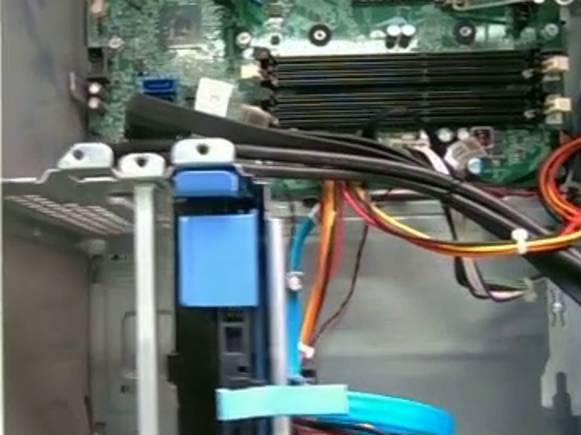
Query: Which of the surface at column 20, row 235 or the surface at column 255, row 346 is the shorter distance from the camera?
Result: the surface at column 255, row 346
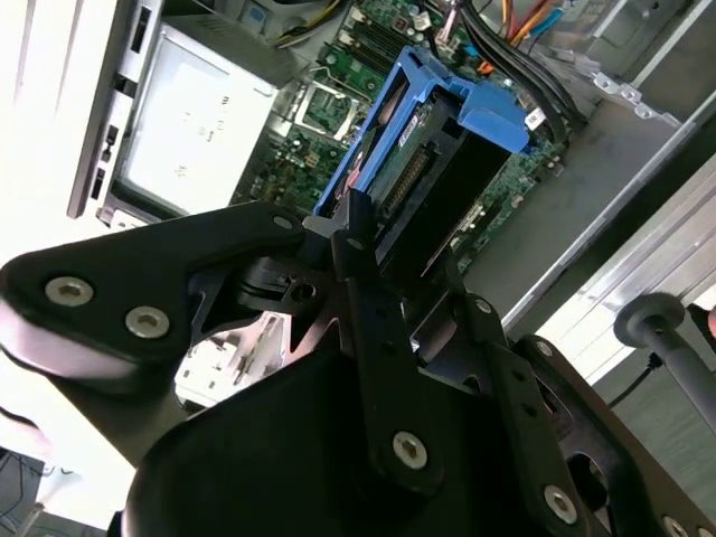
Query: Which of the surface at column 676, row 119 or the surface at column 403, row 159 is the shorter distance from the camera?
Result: the surface at column 403, row 159
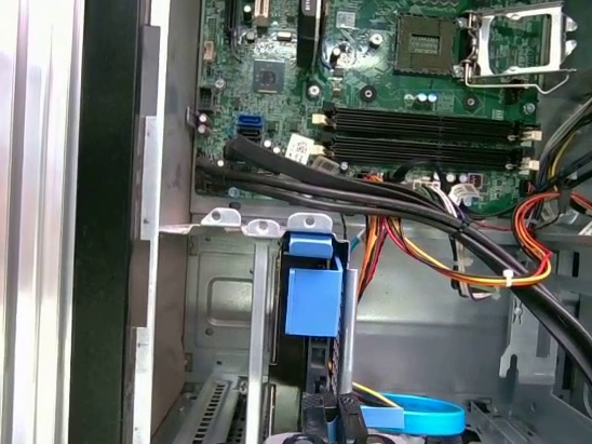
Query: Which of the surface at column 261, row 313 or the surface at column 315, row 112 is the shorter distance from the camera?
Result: the surface at column 261, row 313
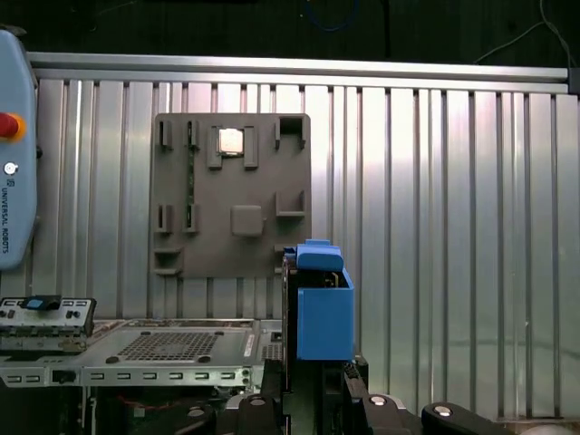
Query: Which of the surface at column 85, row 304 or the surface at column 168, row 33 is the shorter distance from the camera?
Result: the surface at column 85, row 304
